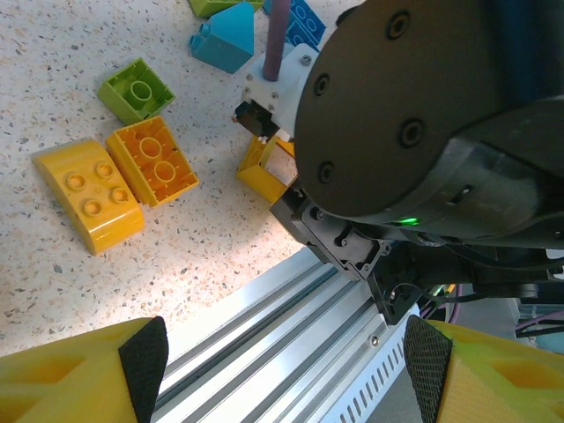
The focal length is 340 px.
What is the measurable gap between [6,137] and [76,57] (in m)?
0.067

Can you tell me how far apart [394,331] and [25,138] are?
364mm

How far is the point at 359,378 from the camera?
321 millimetres

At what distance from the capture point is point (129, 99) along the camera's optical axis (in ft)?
0.692

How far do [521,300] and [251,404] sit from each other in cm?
62.5

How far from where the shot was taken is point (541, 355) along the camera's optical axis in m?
0.068

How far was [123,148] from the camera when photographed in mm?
190

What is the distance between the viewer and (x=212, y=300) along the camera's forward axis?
0.792ft

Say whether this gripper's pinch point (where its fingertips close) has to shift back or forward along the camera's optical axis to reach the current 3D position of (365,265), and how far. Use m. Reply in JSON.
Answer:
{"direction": "forward", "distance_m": 0.106}

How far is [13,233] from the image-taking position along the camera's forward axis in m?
0.175

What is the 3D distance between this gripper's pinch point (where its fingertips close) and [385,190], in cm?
4.8

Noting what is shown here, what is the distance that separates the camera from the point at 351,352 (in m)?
0.320

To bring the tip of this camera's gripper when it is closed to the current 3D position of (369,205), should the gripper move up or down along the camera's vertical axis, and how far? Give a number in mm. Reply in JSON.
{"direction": "up", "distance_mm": 35}

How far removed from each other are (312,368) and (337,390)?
0.035 metres

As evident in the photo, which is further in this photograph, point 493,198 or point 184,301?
point 184,301

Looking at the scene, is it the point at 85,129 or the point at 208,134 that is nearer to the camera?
the point at 85,129

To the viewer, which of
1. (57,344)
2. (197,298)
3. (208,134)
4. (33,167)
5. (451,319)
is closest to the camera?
(57,344)

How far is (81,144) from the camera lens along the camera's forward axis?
0.633 ft

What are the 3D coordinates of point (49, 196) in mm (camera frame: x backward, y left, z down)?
(-189, 129, -8)

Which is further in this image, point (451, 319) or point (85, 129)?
point (451, 319)

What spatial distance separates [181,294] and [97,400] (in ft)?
0.562

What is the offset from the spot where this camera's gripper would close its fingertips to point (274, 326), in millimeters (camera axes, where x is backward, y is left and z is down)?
(-179, 7, 57)

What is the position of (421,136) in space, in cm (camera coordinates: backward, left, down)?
(-6.9, -2.8, -1.5)

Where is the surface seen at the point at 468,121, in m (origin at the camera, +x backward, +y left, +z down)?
(-0.062, -0.034, -0.016)

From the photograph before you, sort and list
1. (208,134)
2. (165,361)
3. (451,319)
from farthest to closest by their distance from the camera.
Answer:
(451,319) → (208,134) → (165,361)

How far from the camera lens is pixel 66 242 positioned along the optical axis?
0.623ft

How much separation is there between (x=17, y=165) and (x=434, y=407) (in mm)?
217
